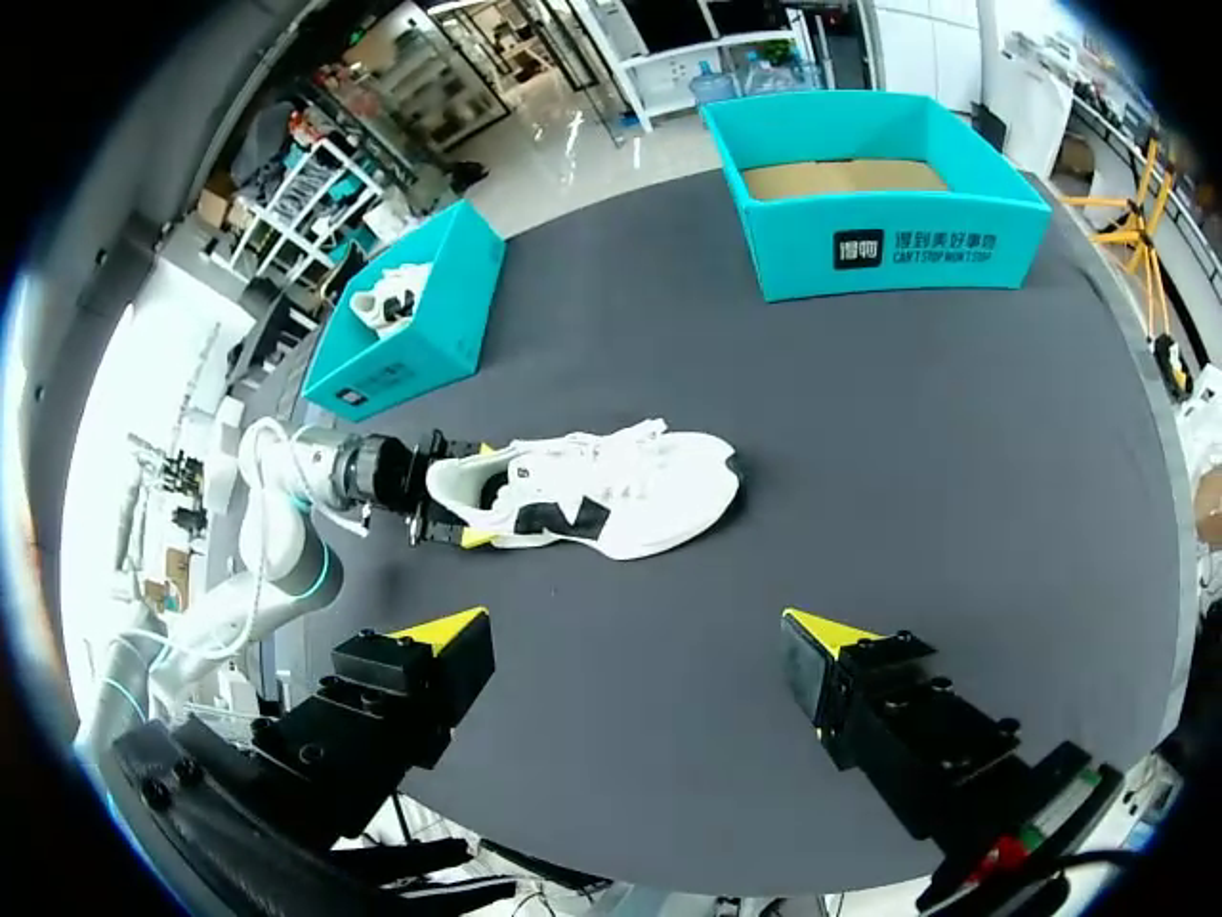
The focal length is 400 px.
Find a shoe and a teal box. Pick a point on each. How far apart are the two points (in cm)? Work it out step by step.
Shoe: at (634, 491), depth ≈ 32.9 cm
Teal box: at (358, 377), depth ≈ 51.8 cm
Offset in the image plane ≈ 47.6 cm
Depth offset = 51.8 - 32.9 = 18.9 cm
Total distance = sqrt(offset in the image plane^2 + depth offset^2) = sqrt(47.6^2 + 18.9^2) = 51.2 cm
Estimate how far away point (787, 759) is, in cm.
27.2
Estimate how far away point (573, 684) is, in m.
0.364
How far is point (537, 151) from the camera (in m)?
2.492
